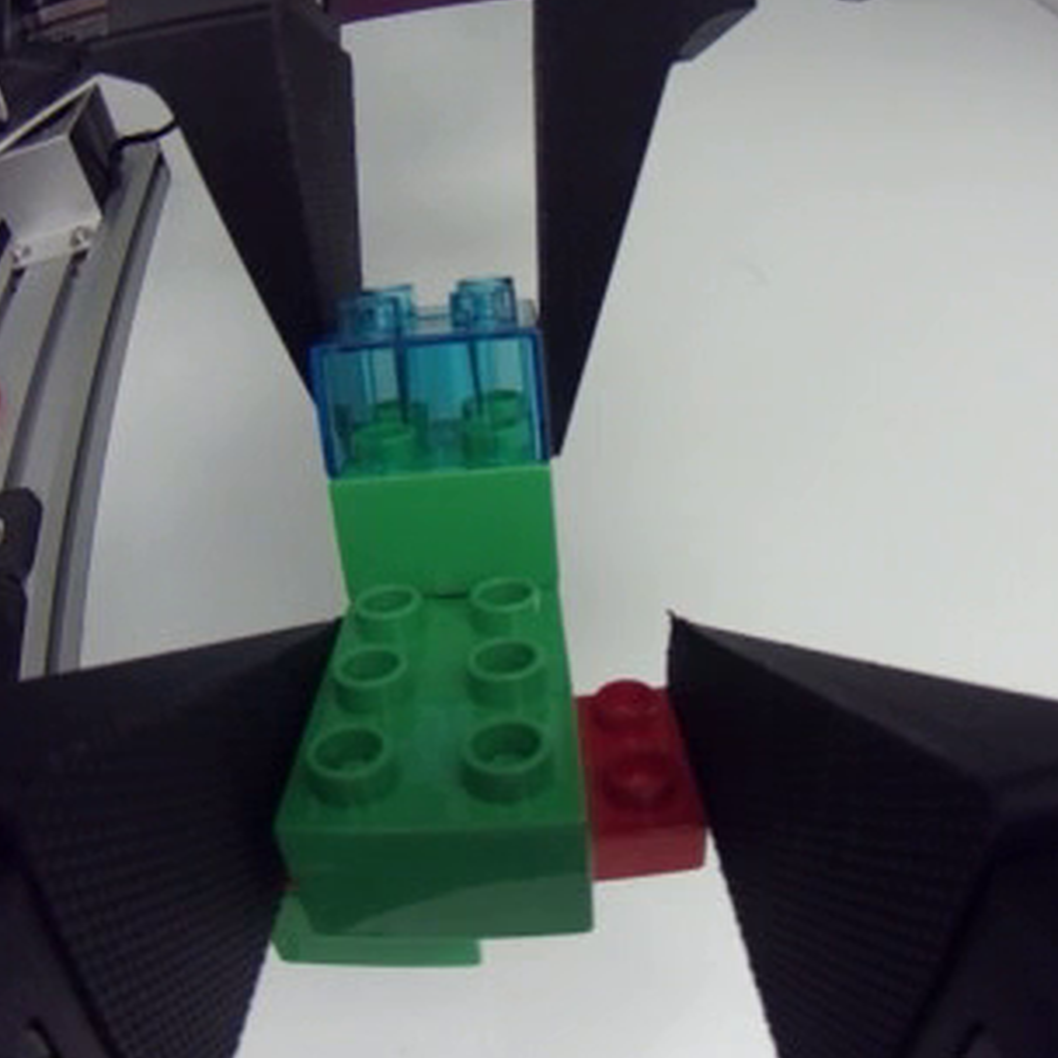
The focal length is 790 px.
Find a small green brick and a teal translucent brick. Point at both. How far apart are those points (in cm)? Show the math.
Small green brick: at (308, 948), depth ≈ 9.3 cm
Teal translucent brick: at (422, 370), depth ≈ 11.3 cm
Offset across the image ≈ 8.4 cm
Depth offset = 11.3 - 9.3 = 2.0 cm
Straight-line distance = √(offset across the image² + depth offset²) = √(8.4² + 2.0²) = 8.6 cm
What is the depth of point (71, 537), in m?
0.273
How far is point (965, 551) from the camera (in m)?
0.272
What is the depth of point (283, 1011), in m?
0.187
